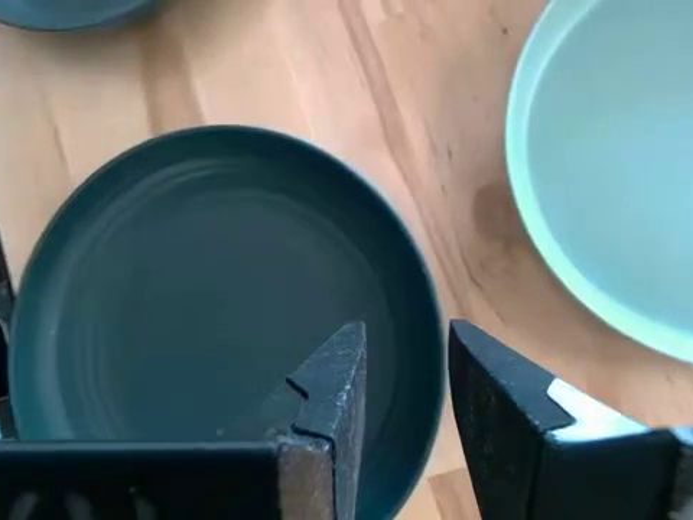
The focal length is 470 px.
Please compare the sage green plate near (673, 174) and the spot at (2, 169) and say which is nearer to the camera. the sage green plate near (673, 174)
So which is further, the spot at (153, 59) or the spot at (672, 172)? the spot at (153, 59)
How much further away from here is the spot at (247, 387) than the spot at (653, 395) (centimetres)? approximately 3.5 cm
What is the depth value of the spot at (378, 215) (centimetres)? approximately 19.4 cm
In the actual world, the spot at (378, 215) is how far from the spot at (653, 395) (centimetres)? approximately 13.8 cm
